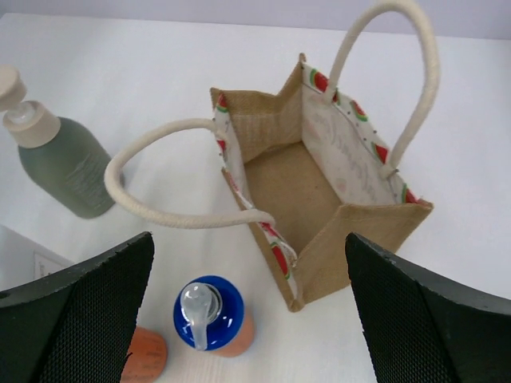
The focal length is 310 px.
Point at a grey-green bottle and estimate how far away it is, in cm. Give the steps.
Pixel: (62, 157)
Edge pixels: (26, 171), (69, 120)
Size in pixels = sqrt((69 - 26)^2 + (171 - 120)^2) = 67 px
Real size: about 7.3 cm
Depth = focal length * real size / size in pixels = 310 * 7.3 / 67 = 33.8 cm
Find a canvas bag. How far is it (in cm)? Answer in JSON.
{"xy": [313, 177], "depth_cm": 44.2}
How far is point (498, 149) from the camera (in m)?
0.454
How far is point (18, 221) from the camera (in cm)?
43.8
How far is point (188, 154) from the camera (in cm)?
48.1
